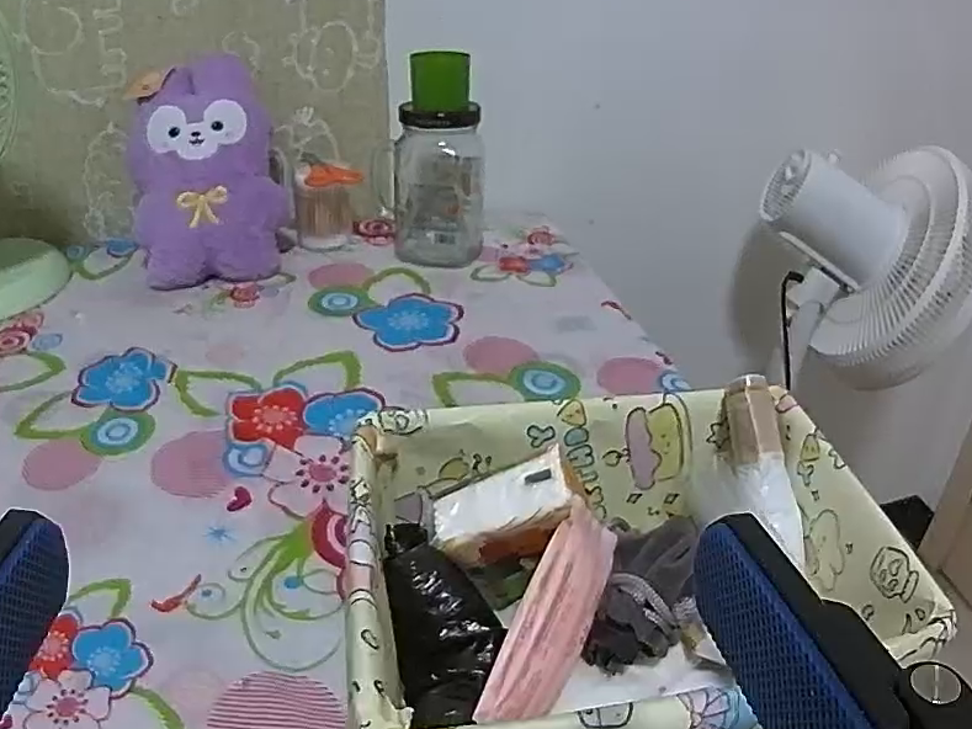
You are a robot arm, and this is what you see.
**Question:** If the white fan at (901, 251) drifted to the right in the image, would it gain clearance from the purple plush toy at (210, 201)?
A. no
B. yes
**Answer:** B

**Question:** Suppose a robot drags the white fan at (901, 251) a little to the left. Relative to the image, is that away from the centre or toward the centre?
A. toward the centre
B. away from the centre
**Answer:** A

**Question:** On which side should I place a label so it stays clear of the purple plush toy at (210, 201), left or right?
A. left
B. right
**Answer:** B

